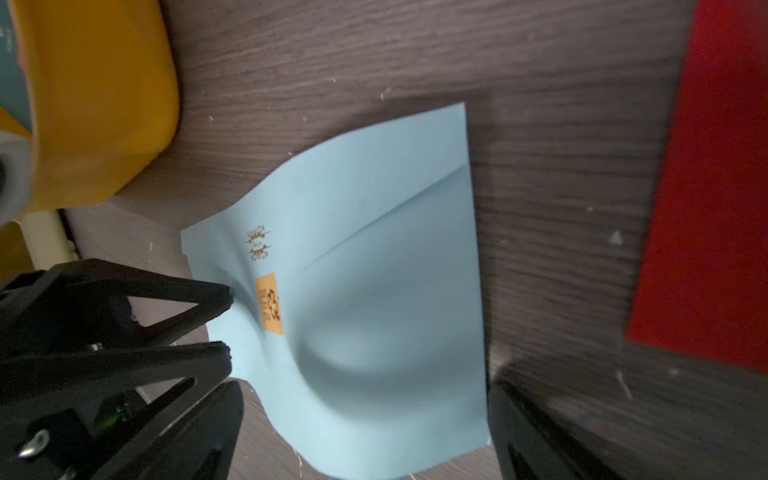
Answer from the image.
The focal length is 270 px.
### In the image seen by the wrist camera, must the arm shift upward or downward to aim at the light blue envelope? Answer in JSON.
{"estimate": "up"}

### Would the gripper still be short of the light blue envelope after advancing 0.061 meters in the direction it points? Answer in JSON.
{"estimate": false}

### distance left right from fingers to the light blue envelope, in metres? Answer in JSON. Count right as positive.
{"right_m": -0.008}

